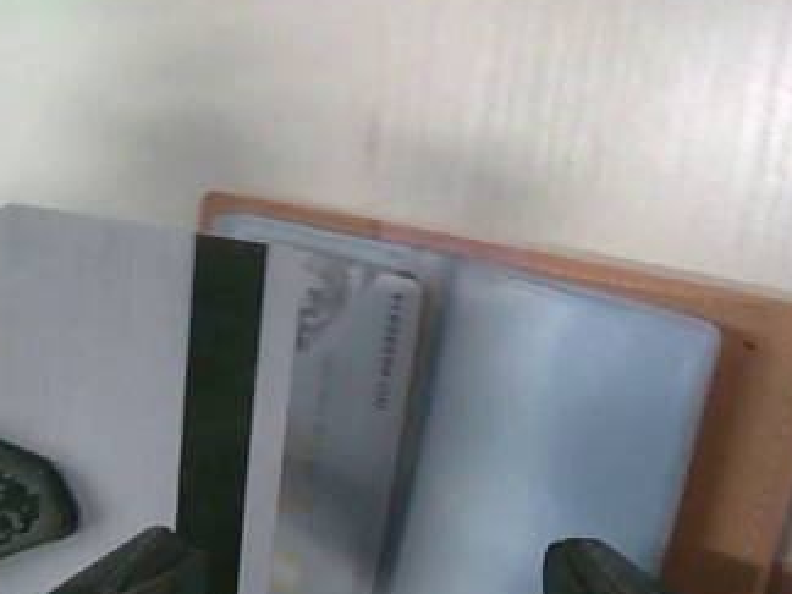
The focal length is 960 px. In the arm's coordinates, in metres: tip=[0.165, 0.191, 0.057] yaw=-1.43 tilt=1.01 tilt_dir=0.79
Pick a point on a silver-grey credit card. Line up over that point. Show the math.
Silver-grey credit card: pixel (355, 360)
Going straight down, the gripper lands at: (531, 511)
Offset right in the picture ≈ -0.044 m
Offset up in the picture ≈ 0.026 m
Picture right, in the arm's axes = (cos(yaw), sin(yaw)) = (cos(-1.43), sin(-1.43)) = (0.140, -0.990)
Picture up, in the arm's axes = (-sin(yaw), cos(yaw)) = (0.990, 0.140)
Move = offset right × picture right + offset up × picture up = -0.044 × (0.140, -0.990) + 0.026 × (0.990, 0.140) = (0.020, 0.047) m
New position = tip + move = (0.165, 0.191) + (0.020, 0.047) = (0.185, 0.238) m
Distance to move = √(0.020² + 0.047²) = 0.051 m
Lined up before moving (within 0.02 m)? 0.051 ≥ 0.02, so no
